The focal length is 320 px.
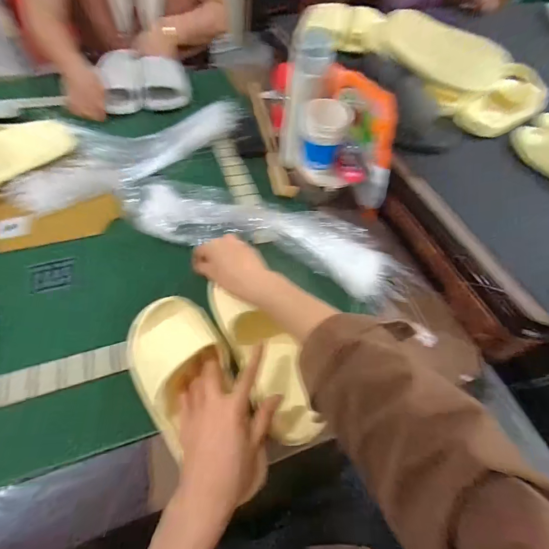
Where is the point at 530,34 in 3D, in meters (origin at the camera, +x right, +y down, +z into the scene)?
(0.988, -0.929, 1.232)

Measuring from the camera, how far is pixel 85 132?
0.660m

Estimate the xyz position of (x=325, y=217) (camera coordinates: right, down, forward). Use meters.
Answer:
(0.090, -0.100, 0.560)

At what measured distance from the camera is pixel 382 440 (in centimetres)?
24.8

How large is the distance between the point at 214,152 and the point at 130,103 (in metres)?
0.258

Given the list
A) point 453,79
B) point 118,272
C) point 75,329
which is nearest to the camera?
point 75,329

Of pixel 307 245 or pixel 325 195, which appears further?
pixel 325 195

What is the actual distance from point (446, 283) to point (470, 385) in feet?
0.523

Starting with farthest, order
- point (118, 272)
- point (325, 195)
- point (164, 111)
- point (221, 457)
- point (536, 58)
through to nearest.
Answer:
point (536, 58), point (164, 111), point (325, 195), point (118, 272), point (221, 457)

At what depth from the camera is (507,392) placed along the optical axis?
835 millimetres

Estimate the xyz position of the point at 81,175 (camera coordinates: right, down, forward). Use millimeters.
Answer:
(-368, -188, 607)

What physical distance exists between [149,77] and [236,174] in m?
0.364

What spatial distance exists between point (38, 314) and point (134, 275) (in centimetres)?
14.0

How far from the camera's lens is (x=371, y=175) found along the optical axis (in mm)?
537

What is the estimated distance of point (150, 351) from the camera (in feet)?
1.276

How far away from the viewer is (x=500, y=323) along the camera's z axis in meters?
0.437

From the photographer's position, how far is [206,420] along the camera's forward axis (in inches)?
12.59

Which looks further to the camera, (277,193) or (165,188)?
(277,193)

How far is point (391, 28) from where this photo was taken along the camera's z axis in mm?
714

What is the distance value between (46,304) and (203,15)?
3.169 ft

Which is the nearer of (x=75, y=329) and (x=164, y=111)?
(x=75, y=329)

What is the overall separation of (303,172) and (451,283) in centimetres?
30.6

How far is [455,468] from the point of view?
200mm
